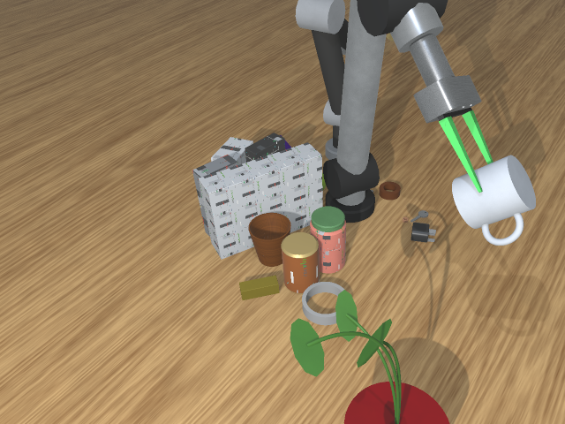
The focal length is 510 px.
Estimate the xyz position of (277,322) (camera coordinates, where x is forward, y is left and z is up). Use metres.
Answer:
(0.996, 0.009, -0.216)

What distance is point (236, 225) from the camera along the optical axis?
1.105 m

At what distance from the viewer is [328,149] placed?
140.1 cm

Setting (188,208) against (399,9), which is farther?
(188,208)

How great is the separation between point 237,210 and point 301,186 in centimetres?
15.6

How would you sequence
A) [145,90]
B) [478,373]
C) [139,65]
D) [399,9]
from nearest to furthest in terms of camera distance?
[399,9]
[478,373]
[145,90]
[139,65]

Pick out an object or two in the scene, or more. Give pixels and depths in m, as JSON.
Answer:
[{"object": "mug", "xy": [495, 197], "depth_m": 0.705}, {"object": "cup", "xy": [269, 230], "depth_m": 1.137}, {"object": "box", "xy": [261, 193], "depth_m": 1.089}, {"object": "jar", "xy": [329, 238], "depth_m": 1.017}]

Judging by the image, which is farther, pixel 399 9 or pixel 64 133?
pixel 64 133

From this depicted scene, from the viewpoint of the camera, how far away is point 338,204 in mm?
1212

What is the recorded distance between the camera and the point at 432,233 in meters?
1.152

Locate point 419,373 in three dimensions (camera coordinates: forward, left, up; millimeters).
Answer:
(892, -240, -282)

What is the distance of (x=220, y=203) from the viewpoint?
3.449 feet

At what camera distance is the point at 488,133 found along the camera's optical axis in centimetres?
147.6

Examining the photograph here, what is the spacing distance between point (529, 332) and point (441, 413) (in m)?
0.345

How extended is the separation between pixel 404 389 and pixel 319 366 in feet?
1.097

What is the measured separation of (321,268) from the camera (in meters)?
1.076

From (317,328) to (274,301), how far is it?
0.355ft

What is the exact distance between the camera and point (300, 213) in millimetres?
1175
